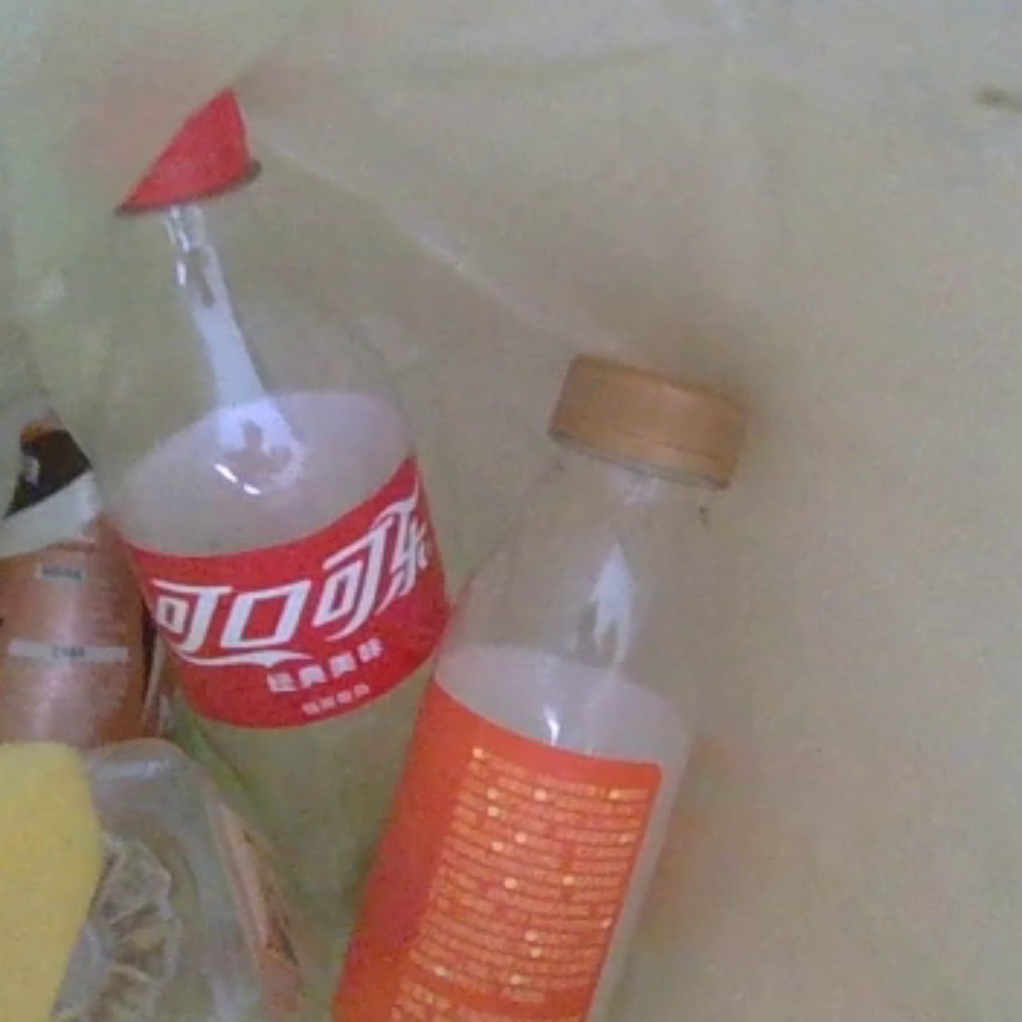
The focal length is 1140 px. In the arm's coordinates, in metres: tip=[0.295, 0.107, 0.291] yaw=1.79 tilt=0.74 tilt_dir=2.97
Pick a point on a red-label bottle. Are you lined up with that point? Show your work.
Red-label bottle: at (280, 585)
Going straight down, the gripper lands at: (426, 702)
Gap right in the picture ≈ -0.028 m
Gap up in the picture ≈ 0.023 m
Picture right, in the arm's axes = (cos(yaw), sin(yaw)) = (cos(1.79), sin(1.79)) = (-0.217, 0.976)
Picture up, in the arm's axes = (-sin(yaw), cos(yaw)) = (-0.976, -0.217)
Move = gap right × picture right + gap up × picture up = -0.028 × (-0.217, 0.976) + 0.023 × (-0.976, -0.217) = (-0.016, -0.032) m
New position = tip + move = (0.295, 0.107) + (-0.016, -0.032) = (0.279, 0.075) m
Distance to move = √((-0.016)² + (-0.032)²) = 0.036 m
Lined up (within 0.02 m)? 0.036 ≥ 0.02, so no
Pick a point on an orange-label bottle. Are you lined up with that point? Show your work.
Orange-label bottle: at (529, 834)
Going straight down, the gripper lands at: (426, 702)
Gap right in the picture ≈ 0.018 m
Gap up in the picture ≈ -0.022 m
Picture right, in the arm's axes = (cos(yaw), sin(yaw)) = (cos(1.79), sin(1.79)) = (-0.217, 0.976)
Picture up, in the arm's axes = (-sin(yaw), cos(yaw)) = (-0.976, -0.217)
Move = gap right × picture right + gap up × picture up = 0.018 × (-0.217, 0.976) + (-0.022) × (-0.976, -0.217) = (0.018, 0.022) m
New position = tip + move = (0.295, 0.107) + (0.018, 0.022) = (0.313, 0.129) m
Distance to move = √(0.018² + 0.022²) = 0.028 m
Lined up (within 0.02 m)? 0.028 ≥ 0.02, so no
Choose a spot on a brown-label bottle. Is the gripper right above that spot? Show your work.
Brown-label bottle: at (42, 631)
Going straight down, the gripper lands at: (426, 702)
Gap right in the picture ≈ -0.079 m
Gap up in the picture ≈ 0.013 m
Picture right, in the arm's axes = (cos(yaw), sin(yaw)) = (cos(1.79), sin(1.79)) = (-0.217, 0.976)
Picture up, in the arm's axes = (-sin(yaw), cos(yaw)) = (-0.976, -0.217)
Move = gap right × picture right + gap up × picture up = -0.079 × (-0.217, 0.976) + 0.013 × (-0.976, -0.217) = (0.004, -0.080) m
New position = tip + move = (0.295, 0.107) + (0.004, -0.080) = (0.299, 0.027) m
Distance to move = √(0.004² + (-0.080)²) = 0.080 m
Lined up (within 0.02 m)? 0.080 ≥ 0.02, so no
